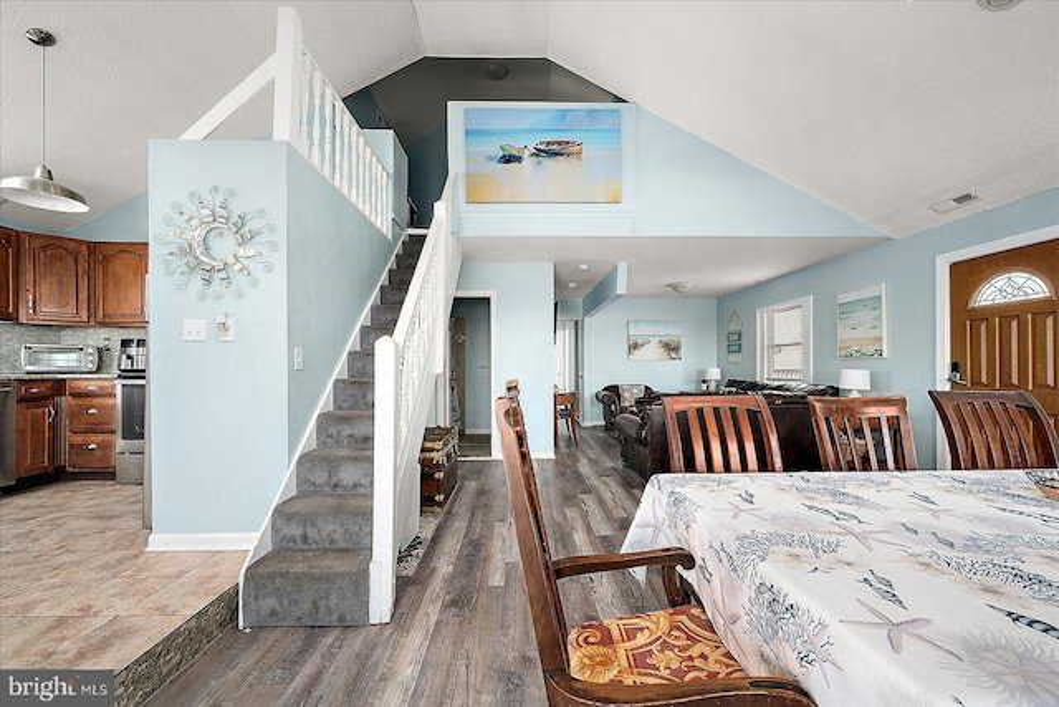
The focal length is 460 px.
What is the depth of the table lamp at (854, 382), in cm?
459.0
